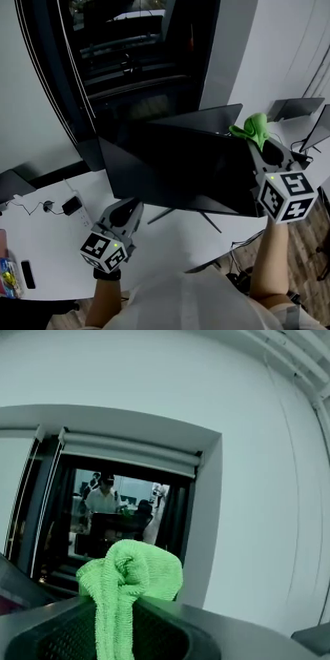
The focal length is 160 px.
- Tell me how far into the scene the green terry cloth at [123, 595] sits, measured from the camera. Answer in a sentence.
- The green terry cloth at [123, 595] lies at roughly 83mm from the camera.
- Report the depth value at the point at [247, 502]. Tell me briefly.
- The point at [247, 502] is at a depth of 647mm.
- What is the distance between the camera and the point at [248, 591]? Answer in a sentence.
- In this image, the depth of the point at [248, 591] is roughly 559mm.
- Using depth, how far is the green terry cloth at [123, 595] from the point at [234, 559]? Answer in a sentence.
- The point at [234, 559] lies at a distance from the green terry cloth at [123, 595] of about 591mm.
- Need the farther of the point at [65, 616] and the point at [14, 477] from the camera. Answer in a sentence.
- When the point at [65, 616] and the point at [14, 477] are compared by camera distance, the farther is the point at [14, 477].
- Along the viewing direction, how far away is the point at [184, 401]? Answer in a sentence.
- The point at [184, 401] has a depth from the camera of 694mm.
- I need to know if the point at [203, 587] is closer than 370mm to the camera.
- Nope
- depth from camera for the point at [234, 559]
Answer in a sentence.
- The point at [234, 559] has a depth from the camera of 569mm.
